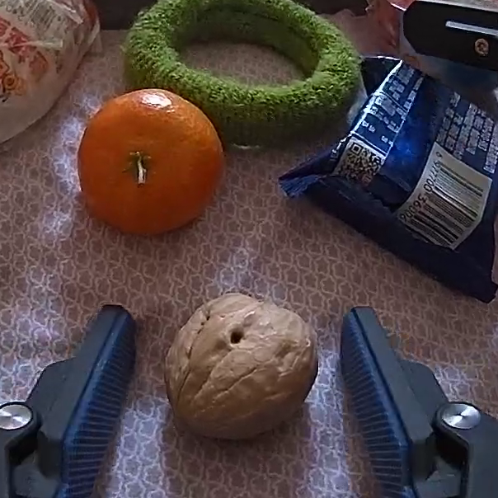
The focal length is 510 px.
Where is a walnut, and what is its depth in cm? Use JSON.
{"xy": [239, 366], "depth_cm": 9.5}
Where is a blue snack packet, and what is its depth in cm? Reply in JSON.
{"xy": [415, 165], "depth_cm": 13.5}
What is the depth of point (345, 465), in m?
0.101
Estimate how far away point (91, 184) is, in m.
0.126
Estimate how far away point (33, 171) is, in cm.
14.0
